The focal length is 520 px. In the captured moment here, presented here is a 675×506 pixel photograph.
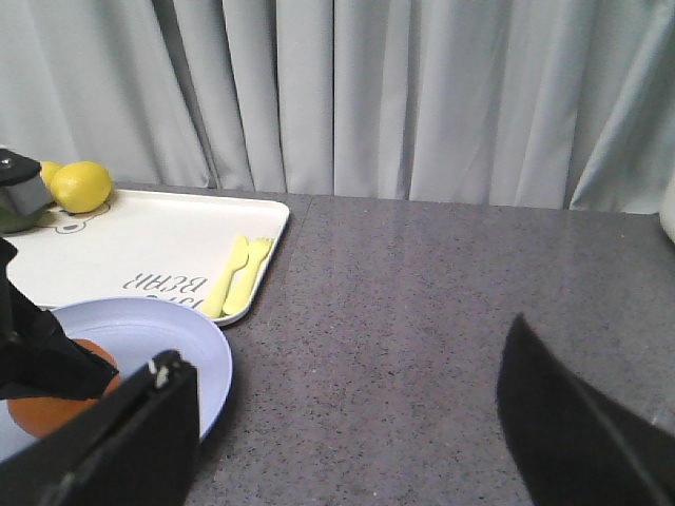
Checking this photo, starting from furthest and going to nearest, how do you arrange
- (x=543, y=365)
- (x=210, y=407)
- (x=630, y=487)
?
1. (x=210, y=407)
2. (x=543, y=365)
3. (x=630, y=487)

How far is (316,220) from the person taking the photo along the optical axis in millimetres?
700

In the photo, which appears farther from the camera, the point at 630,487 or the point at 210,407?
the point at 210,407

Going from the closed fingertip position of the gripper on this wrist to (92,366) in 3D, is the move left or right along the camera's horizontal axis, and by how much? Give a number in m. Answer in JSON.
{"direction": "left", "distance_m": 0.162}

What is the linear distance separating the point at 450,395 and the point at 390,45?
16.94 inches

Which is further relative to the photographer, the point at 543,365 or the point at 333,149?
the point at 333,149

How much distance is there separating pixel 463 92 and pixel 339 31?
0.581 feet

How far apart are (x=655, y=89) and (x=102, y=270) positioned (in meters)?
0.704

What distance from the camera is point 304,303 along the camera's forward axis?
1.783 feet

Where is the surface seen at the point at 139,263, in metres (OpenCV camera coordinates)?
(-0.222, 0.025, 0.596)

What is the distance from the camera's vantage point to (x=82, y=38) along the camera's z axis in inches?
26.86

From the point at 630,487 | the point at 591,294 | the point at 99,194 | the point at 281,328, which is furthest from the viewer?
the point at 99,194

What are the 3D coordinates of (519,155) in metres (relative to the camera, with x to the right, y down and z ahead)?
(0.253, -0.116, 0.711)

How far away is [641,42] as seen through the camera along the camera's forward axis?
0.619 m

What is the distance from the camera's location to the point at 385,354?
47.8 centimetres

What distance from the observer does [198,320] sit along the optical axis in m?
0.471

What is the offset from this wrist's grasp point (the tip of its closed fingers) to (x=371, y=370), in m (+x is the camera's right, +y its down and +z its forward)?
(0.030, 0.083, 0.344)

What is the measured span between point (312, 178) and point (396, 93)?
173 millimetres

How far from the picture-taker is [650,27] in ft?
1.989

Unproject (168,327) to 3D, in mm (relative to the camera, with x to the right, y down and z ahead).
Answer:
(-154, 80, 484)

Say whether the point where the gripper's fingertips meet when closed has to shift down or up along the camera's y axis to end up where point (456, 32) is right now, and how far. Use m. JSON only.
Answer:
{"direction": "up", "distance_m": 0.279}

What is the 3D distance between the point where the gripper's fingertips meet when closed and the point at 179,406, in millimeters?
36

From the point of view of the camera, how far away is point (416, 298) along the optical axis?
55.2 cm

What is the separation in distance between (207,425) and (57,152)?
60.1cm

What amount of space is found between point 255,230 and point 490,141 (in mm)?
339

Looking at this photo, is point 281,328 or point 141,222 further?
point 141,222

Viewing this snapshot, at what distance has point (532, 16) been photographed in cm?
61.6
